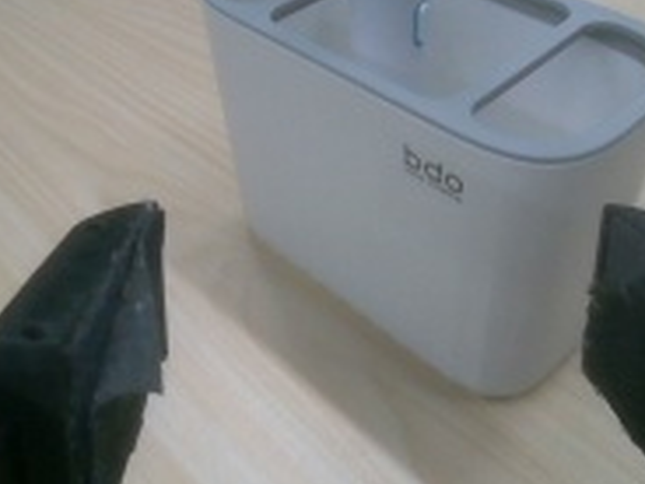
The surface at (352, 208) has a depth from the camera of 9.8 inches.
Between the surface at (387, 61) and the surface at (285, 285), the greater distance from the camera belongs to the surface at (285, 285).
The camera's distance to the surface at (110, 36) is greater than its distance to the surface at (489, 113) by 9.3 inches.
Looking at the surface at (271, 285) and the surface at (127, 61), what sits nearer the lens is the surface at (271, 285).
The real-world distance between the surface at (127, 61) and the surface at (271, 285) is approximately 7.5 inches.
